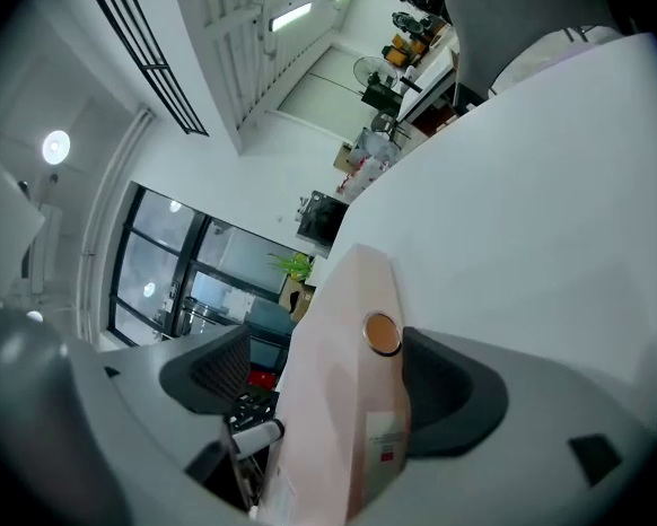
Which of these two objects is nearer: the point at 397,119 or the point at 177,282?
the point at 397,119

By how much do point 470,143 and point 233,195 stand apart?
3222 millimetres

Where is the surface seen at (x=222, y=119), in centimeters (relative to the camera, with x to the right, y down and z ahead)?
(-138.8, -185.5, 155.7)

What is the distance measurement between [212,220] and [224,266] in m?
0.90

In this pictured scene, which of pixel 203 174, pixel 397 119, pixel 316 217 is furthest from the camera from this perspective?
pixel 203 174

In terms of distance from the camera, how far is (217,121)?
1.58 m

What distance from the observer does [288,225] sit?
2838 mm

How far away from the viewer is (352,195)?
89.32 inches

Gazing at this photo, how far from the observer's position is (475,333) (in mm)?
66

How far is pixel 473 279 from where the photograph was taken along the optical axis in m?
0.07

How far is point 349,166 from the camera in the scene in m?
2.95

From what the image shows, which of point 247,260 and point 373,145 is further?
point 247,260

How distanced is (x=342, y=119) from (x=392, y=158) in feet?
5.19

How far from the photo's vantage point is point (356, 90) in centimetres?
296.9

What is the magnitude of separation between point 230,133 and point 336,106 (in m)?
2.48

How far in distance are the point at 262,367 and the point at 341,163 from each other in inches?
171.55

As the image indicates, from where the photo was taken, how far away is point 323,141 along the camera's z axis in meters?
2.82

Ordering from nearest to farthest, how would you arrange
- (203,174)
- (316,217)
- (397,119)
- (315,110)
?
(397,119) → (316,217) → (203,174) → (315,110)

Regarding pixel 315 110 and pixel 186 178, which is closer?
pixel 186 178

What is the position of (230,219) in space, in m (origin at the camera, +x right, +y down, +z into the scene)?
(-1.679, -0.725, 2.625)

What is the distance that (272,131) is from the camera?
2.58 meters

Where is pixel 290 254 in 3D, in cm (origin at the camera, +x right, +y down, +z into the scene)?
(-70.7, -15.5, 314.2)

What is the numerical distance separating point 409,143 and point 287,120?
2338 mm
